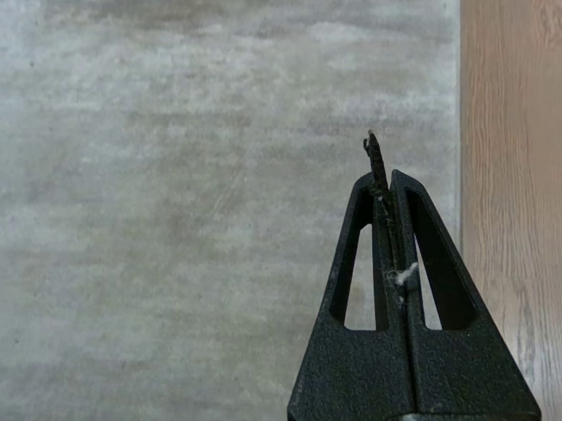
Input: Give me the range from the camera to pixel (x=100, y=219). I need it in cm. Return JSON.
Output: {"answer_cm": 96.6}
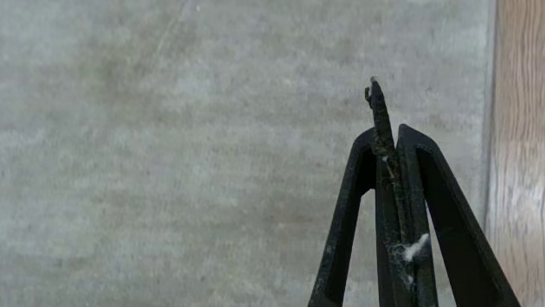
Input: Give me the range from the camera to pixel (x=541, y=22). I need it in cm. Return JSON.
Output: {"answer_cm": 73.8}
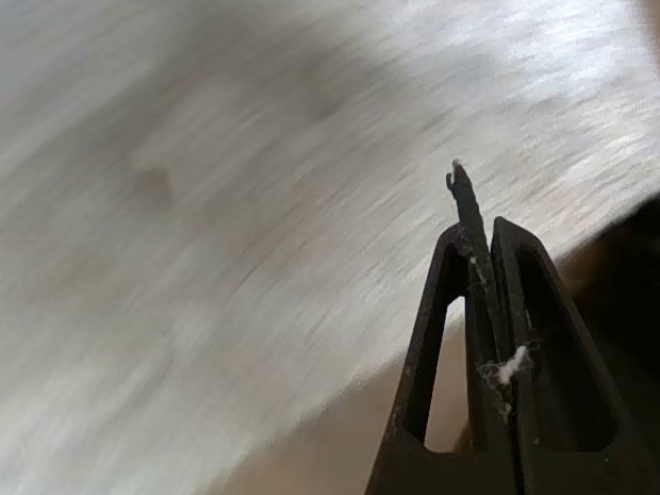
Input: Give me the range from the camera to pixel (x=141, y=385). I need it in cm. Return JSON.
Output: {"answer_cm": 30.6}
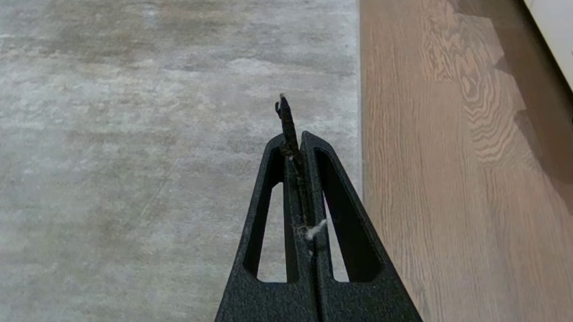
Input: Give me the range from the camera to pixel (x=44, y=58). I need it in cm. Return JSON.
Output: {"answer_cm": 131.7}
